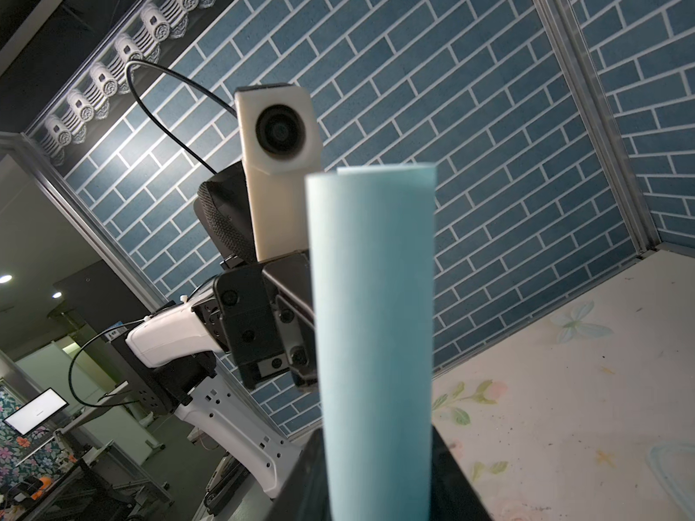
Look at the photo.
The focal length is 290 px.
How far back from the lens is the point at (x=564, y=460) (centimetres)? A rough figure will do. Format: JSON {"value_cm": 36}
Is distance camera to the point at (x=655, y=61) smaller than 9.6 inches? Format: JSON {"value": false}
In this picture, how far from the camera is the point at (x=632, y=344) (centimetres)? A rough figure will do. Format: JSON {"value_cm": 43}
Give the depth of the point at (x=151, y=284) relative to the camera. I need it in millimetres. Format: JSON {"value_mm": 725}
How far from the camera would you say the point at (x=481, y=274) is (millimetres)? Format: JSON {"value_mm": 654}
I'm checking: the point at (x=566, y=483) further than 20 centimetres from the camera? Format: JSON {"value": true}
